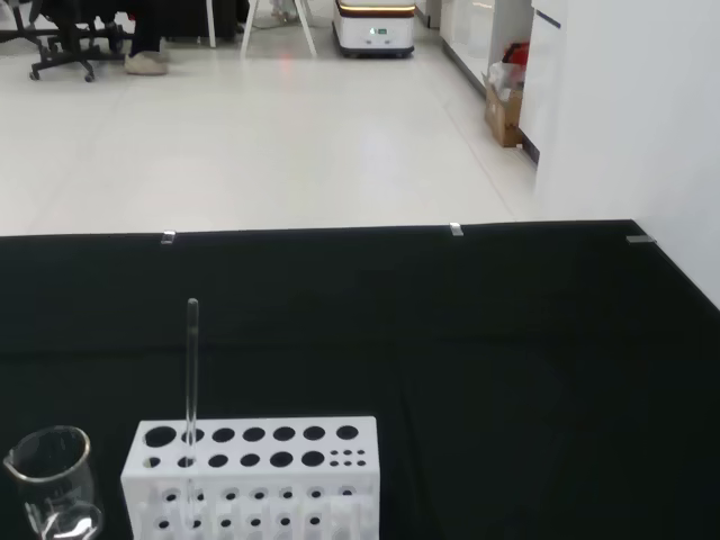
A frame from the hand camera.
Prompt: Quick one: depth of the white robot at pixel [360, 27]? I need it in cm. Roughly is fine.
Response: 490 centimeters

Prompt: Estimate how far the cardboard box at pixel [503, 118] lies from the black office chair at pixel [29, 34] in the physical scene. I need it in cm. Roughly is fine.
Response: 300 centimeters

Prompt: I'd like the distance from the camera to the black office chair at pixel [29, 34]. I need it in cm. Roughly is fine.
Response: 437 centimeters

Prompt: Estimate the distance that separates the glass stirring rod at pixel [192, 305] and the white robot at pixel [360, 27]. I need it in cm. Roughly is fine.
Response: 468 centimeters

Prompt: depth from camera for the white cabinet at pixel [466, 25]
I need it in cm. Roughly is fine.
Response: 459 centimeters

